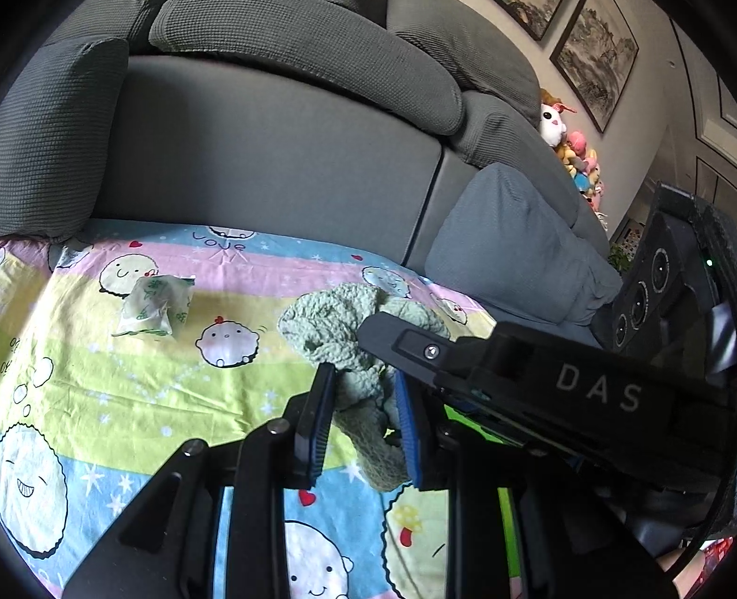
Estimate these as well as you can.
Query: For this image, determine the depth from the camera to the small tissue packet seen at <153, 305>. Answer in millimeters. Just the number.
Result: 223
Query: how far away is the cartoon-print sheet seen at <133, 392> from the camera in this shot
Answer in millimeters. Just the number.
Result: 188
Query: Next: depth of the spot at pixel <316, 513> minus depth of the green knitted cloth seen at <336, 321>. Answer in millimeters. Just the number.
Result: 46
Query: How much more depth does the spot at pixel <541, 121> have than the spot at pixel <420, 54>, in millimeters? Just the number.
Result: 283
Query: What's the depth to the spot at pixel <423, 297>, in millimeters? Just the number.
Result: 562
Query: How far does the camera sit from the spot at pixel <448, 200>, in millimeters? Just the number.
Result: 702
